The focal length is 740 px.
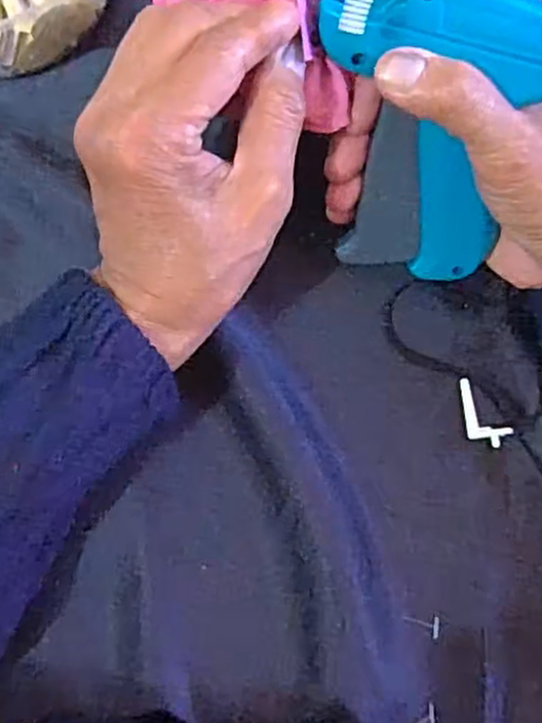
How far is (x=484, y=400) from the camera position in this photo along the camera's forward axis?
12.84 inches

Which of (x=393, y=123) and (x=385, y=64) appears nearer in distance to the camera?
(x=385, y=64)

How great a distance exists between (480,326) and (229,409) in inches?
4.60

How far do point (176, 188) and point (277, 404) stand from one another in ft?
0.388

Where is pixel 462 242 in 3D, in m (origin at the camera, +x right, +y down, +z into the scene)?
(0.080, -0.051, 0.310)

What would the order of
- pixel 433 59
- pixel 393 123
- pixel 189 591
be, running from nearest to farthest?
pixel 433 59, pixel 393 123, pixel 189 591

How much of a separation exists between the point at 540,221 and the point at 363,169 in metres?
0.071

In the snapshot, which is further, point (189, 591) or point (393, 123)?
point (189, 591)

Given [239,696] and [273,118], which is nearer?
[273,118]

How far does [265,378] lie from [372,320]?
0.055 m

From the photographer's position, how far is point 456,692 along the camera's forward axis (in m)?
0.305

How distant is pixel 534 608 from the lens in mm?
312

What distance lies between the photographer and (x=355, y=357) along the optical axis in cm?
33.1

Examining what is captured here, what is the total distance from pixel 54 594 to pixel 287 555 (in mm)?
98

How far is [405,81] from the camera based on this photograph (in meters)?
0.248

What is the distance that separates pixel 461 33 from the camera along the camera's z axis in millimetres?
252

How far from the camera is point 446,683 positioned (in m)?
0.306

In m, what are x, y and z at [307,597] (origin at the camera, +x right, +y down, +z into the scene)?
(0.014, 0.093, 0.307)

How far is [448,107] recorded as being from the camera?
249mm

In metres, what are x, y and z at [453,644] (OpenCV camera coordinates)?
(0.072, 0.111, 0.308)

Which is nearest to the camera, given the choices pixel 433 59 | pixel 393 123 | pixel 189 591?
pixel 433 59

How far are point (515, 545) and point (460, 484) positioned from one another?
32 mm

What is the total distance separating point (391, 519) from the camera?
1.040 ft
